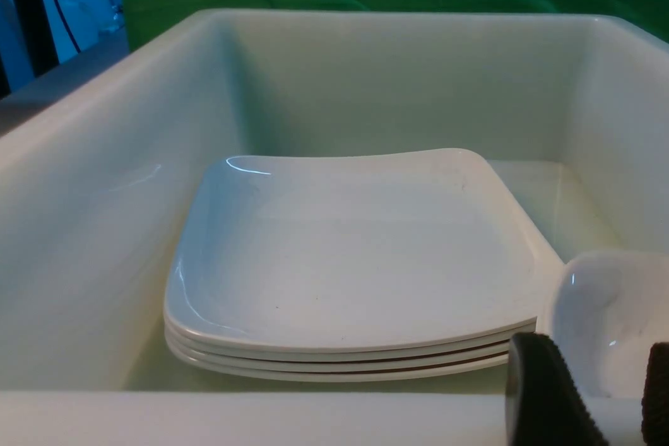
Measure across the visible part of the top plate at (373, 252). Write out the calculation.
Real span ≈ 23.4 cm
Opposite edges: (174, 258), (549, 245)
Span in pixels = sqrt((549 - 174)^2 + (258 - 245)^2) = 375 px
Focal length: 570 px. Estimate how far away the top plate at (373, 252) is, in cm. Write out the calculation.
Depth = focal length * real span / span in pixels = 570 * 23.4 / 375 = 35.6 cm
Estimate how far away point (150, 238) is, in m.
0.362
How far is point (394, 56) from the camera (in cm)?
53.2
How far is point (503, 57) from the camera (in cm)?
53.6
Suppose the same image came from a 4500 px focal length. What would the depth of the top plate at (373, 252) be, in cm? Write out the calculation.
Depth = focal length * real span / span in pixels = 4500 * 23.4 / 375 = 280.8 cm
